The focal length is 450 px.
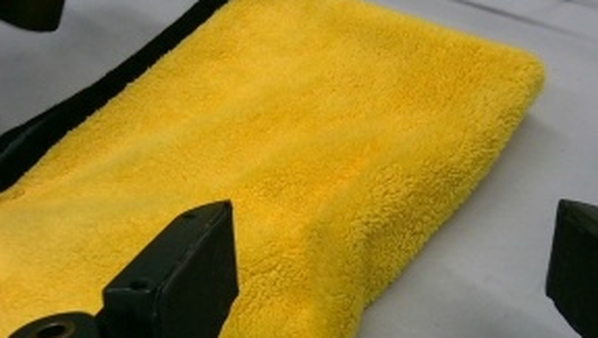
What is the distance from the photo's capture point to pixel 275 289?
4.84 inches

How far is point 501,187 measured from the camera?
0.479ft

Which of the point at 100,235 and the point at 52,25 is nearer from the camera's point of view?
the point at 100,235

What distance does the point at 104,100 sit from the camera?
200 mm

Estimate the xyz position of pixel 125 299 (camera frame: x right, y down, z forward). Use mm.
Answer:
(-23, 18, 63)

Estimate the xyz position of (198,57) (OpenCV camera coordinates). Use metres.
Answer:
(-0.043, -0.049, 0.207)

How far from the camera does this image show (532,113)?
16.3 cm

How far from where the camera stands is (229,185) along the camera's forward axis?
0.524 ft

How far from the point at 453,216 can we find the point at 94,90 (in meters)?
0.156

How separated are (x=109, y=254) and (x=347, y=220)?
0.236ft

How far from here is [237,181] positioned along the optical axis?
16.0 cm

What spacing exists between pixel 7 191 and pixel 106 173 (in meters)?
0.041

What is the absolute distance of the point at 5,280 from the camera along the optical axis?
150mm

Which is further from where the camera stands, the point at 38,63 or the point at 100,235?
the point at 38,63

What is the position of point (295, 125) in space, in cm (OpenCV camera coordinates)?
(-0.1, -1.6, 17.0)

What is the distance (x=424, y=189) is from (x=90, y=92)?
0.483 feet

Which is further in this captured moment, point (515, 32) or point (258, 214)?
point (515, 32)

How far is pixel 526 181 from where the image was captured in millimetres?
145

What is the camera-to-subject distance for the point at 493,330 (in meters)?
0.119

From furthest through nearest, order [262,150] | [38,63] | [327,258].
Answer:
[38,63] → [262,150] → [327,258]

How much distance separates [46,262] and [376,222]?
0.102 meters

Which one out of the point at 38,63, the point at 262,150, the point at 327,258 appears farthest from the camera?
the point at 38,63

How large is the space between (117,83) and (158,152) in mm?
48
